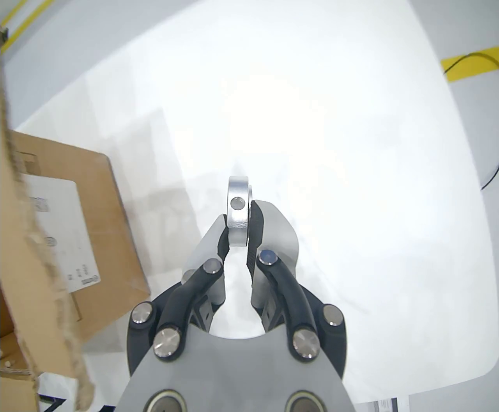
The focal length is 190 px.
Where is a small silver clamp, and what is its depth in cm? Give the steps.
Pixel: (239, 196)
Edges: (237, 245), (240, 176)
Apparent size = √((240 - 237)² + (245 - 176)²) = 69 px
Physical size ≈ 4.2 cm
Depth = focal length · physical size / apparent size = 190 · 4.2 / 69 = 11.6 cm
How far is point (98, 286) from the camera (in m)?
0.212
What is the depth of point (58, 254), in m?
0.183
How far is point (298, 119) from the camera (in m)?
0.231
